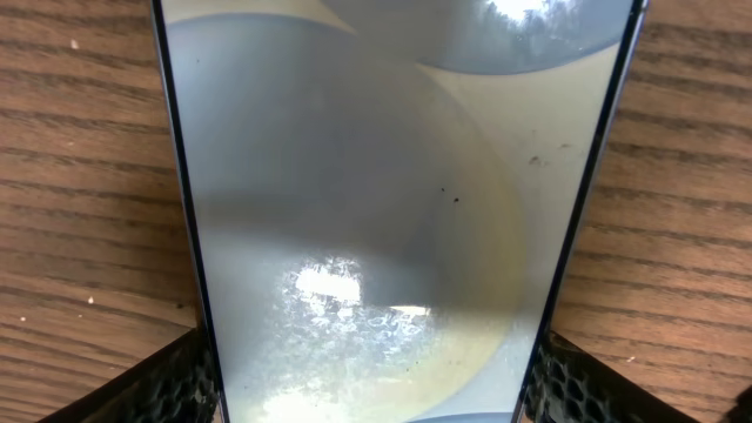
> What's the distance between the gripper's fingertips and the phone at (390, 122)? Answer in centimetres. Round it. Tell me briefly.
The phone at (390, 122) sits 6 centimetres from the gripper's fingertips.
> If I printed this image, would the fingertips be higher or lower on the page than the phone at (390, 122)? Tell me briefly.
The fingertips are lower in the image.
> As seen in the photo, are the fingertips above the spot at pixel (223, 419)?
Yes.
